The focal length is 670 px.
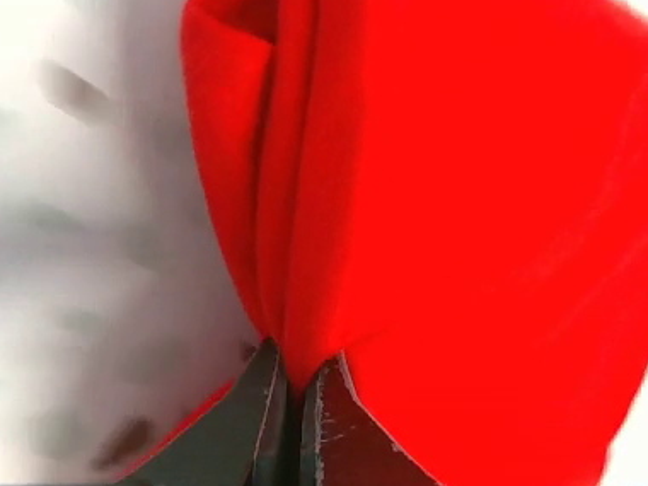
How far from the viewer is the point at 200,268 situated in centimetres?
17.6

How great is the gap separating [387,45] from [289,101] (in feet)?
0.089

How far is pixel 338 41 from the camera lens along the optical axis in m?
0.138

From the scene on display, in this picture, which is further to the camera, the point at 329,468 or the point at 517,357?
the point at 517,357

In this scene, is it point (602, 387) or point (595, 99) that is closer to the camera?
point (595, 99)

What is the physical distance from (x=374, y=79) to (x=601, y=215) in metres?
0.142

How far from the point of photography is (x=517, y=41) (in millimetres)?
186

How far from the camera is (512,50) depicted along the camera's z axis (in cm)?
18.7

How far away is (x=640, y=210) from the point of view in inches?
10.29

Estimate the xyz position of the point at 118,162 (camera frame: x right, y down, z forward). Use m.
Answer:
(-0.047, -0.018, 0.152)

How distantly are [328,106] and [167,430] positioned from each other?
11.0cm

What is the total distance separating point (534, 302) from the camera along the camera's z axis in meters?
0.243

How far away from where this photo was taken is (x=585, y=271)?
10.10 inches

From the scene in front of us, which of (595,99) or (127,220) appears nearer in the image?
(127,220)

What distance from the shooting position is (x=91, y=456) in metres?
0.184

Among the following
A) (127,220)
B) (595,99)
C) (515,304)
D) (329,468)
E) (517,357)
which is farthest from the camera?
(517,357)

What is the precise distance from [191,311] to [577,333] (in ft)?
0.565

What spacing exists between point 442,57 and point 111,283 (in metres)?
0.103

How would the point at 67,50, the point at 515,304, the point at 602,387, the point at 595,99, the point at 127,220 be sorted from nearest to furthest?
1. the point at 67,50
2. the point at 127,220
3. the point at 595,99
4. the point at 515,304
5. the point at 602,387

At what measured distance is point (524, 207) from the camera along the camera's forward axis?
0.216m

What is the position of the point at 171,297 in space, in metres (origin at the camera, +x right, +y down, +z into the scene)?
(-0.040, 0.014, 0.175)

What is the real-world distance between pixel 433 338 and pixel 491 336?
0.101 feet

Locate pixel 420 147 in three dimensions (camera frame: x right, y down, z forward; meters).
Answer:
(0.026, -0.026, 0.181)
